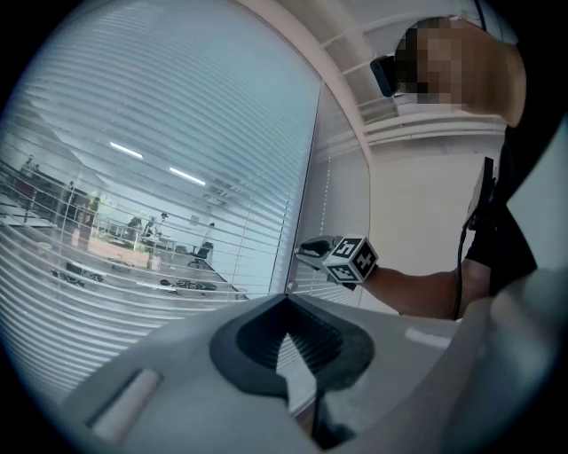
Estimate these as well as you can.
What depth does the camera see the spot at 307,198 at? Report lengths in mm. 513 millimeters
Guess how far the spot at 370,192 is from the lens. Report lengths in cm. 129.1 centimeters
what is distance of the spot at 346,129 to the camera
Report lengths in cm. 90.4 centimeters
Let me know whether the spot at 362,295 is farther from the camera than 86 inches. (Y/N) N
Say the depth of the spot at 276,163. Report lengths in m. 0.418 meters
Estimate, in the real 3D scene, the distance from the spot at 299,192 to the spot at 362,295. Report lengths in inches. 44.7 inches
